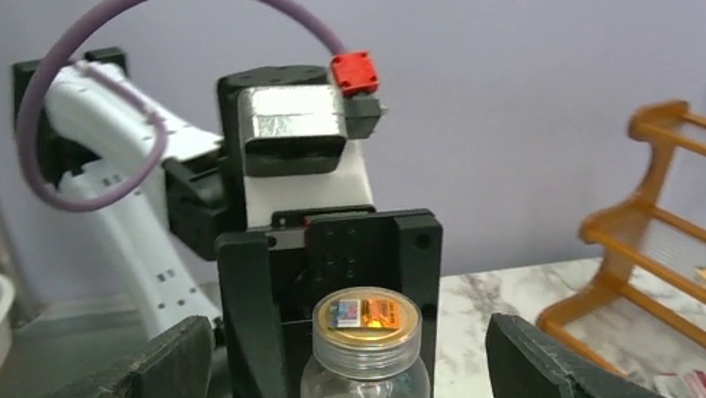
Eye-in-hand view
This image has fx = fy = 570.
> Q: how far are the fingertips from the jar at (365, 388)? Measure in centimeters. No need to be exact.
~5 cm.
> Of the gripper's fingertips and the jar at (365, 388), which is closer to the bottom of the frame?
The jar at (365, 388).
